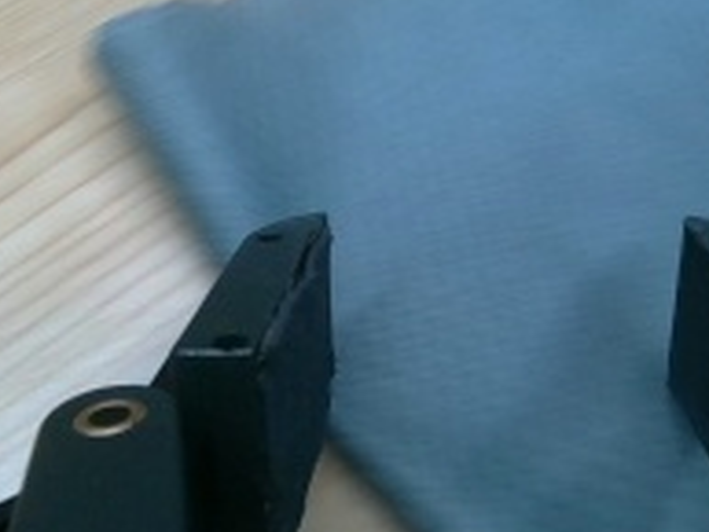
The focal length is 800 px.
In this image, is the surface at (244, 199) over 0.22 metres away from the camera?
no
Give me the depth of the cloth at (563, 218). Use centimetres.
about 10.5 centimetres
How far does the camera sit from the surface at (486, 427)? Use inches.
about 3.6 inches
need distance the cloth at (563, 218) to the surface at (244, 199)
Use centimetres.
about 4.3 centimetres
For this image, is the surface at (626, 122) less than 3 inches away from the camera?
no
